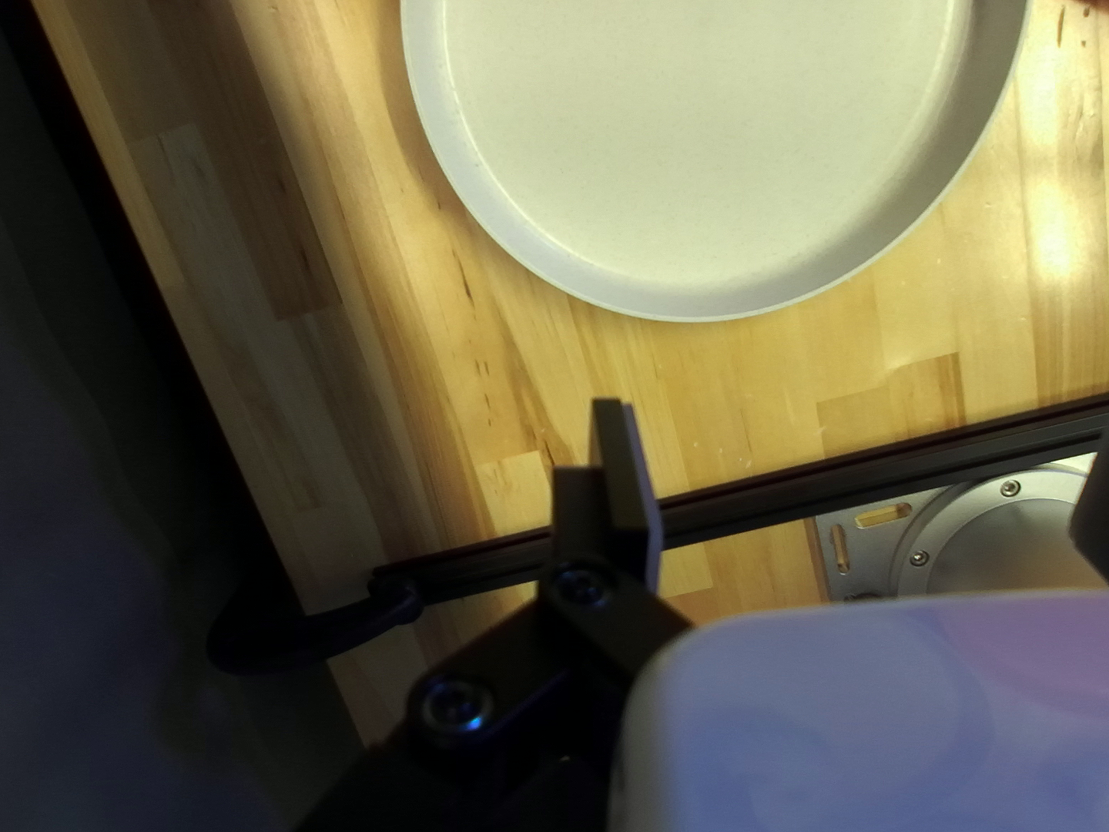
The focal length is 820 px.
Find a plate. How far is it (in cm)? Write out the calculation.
Location: (698, 149)
Endpoints: (439, 160), (966, 160)
Size in pixels = 966 - 439 = 527 px
Physical size ≈ 22.4 cm
Depth = focal length * physical size / size in pixels = 820 * 22.4 / 527 = 34.9 cm
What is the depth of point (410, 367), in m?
0.406
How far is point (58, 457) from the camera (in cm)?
44.6
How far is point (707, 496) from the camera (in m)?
0.425
